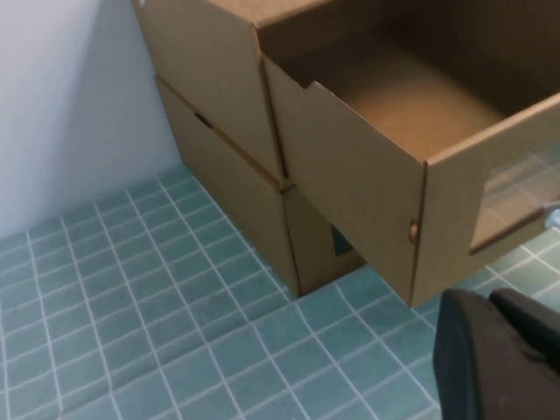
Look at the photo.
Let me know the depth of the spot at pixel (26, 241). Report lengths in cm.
75.3 cm

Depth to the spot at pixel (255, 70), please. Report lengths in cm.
41.6 cm

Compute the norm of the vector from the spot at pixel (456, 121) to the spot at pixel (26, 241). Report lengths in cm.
59.4 cm

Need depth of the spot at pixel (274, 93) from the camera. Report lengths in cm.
41.5 cm

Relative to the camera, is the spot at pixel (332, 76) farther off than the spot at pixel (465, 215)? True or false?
true

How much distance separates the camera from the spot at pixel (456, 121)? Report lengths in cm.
49.2 cm

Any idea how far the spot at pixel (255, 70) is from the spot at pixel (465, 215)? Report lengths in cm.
19.3 cm

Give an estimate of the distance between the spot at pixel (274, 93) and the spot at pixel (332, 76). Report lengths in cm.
16.3 cm

